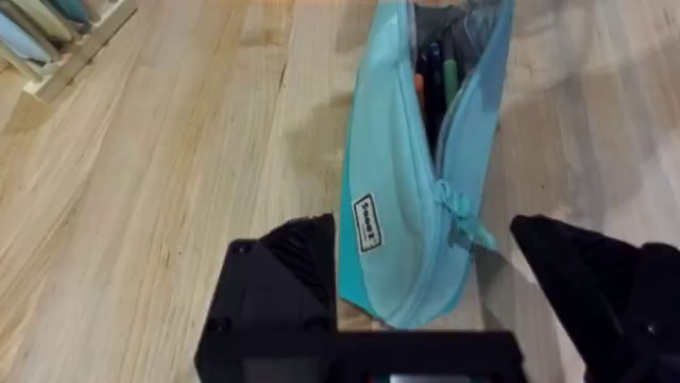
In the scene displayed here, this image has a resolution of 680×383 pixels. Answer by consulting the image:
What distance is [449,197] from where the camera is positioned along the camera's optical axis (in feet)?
0.597

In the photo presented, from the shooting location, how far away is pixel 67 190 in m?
0.299

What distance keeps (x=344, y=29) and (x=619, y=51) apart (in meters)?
0.238

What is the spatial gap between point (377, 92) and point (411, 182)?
6.7 cm

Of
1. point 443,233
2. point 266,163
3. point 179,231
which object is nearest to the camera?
point 443,233

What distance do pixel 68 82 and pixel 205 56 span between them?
0.400 ft

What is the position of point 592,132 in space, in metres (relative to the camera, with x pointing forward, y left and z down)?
(0.300, -0.198, -0.049)

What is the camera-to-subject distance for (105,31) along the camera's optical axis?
0.357 m

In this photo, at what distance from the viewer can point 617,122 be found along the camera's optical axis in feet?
0.992

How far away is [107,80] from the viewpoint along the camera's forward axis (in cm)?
34.3

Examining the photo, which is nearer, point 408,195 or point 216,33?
point 408,195

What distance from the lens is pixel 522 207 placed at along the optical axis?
0.277 meters

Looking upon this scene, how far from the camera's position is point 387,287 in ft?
0.729

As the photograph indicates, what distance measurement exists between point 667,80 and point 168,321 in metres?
0.425

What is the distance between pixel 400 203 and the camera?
0.684ft

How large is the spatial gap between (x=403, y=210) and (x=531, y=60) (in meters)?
0.221

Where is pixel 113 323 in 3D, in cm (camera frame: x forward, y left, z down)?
(25.6, 14.8, 8.5)

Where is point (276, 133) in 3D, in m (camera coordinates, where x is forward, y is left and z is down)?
(0.312, 0.049, -0.050)

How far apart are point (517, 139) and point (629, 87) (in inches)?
4.28

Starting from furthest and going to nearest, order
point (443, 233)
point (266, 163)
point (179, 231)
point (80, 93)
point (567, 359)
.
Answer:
point (80, 93)
point (266, 163)
point (179, 231)
point (567, 359)
point (443, 233)

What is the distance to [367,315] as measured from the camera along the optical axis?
0.824 ft

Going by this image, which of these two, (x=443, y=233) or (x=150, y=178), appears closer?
(x=443, y=233)

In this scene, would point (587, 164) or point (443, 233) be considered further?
point (587, 164)
